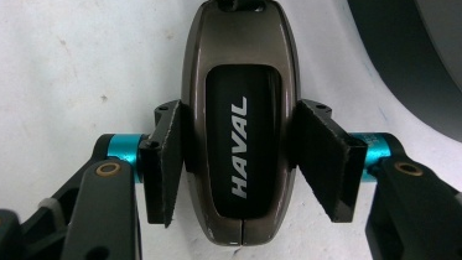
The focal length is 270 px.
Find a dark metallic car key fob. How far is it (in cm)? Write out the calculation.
Position in the image: (239, 84)
Opposite edges: (240, 11), (240, 244)
Size in pixels = 244 - 11 = 233 px
Physical size ≈ 8.2 cm
Distance from the camera = focal length · physical size / size in pixels = 270 · 8.2 / 233 = 9.5 cm
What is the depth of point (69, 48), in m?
0.104
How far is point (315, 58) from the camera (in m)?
0.108
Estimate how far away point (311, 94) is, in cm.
10.9
